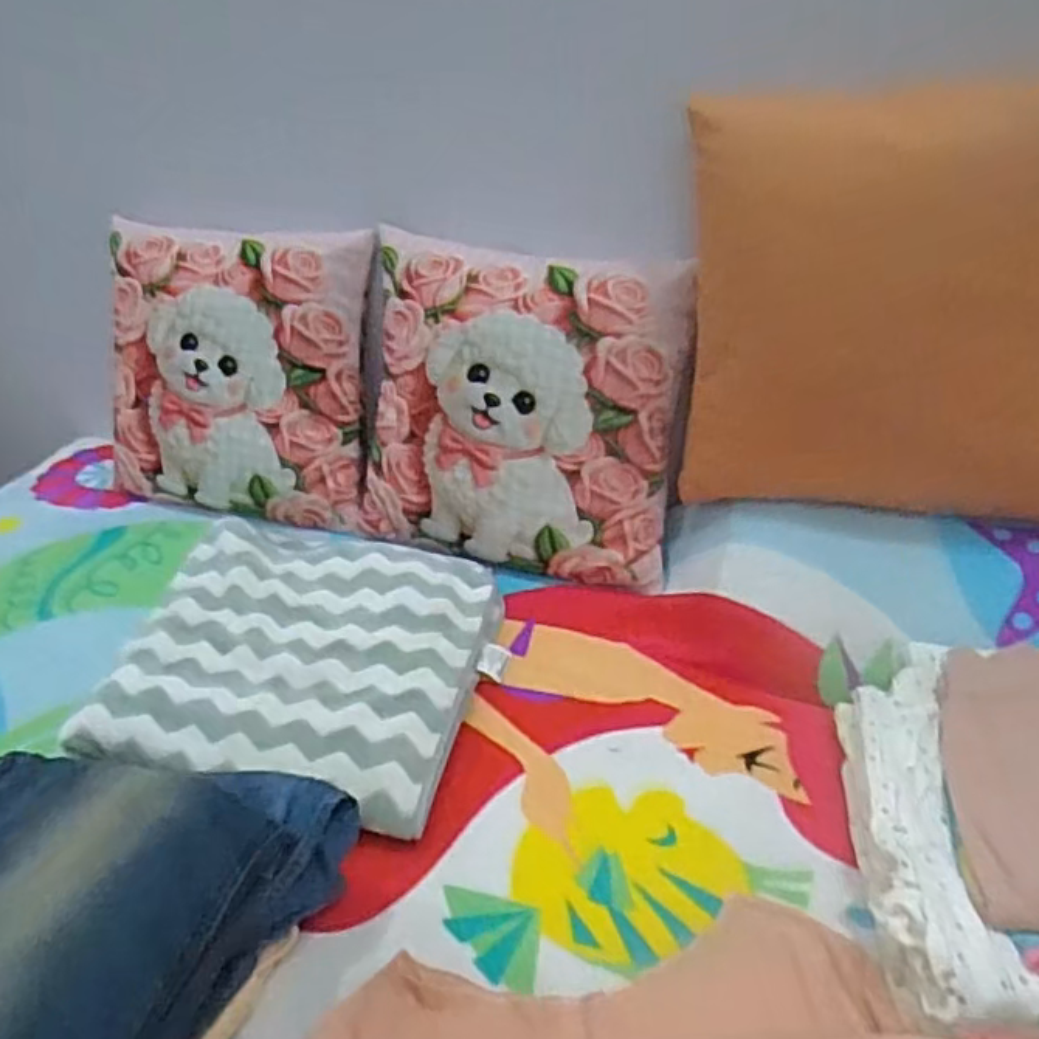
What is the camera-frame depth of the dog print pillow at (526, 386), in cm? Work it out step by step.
Edge pixels: (540, 257), (501, 565)
Physical size parallel to the image plane ≈ 35.2 cm
Apparent size = √((540 − 501)² + (565 − 257)²) = 310 px
Focal length ≈ 880 px
Depth = focal length × physical size / apparent size = 880 × 35.2 / 310 = 99.9 cm
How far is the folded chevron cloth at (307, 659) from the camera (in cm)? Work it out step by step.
Edge pixels: (64, 724), (427, 821)
Physical size parallel to the image plane ≈ 37.4 cm
Apparent size = √((427 − 64)² + (821 − 724)²) = 376 px
Depth = focal length × physical size / apparent size = 880 × 37.4 / 376 = 87.5 cm
